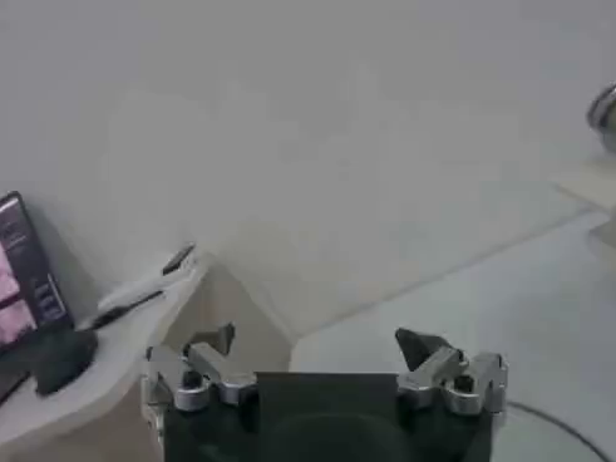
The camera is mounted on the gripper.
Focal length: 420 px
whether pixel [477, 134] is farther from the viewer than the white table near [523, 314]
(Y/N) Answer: Y
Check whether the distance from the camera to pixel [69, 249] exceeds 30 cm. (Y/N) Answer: Y
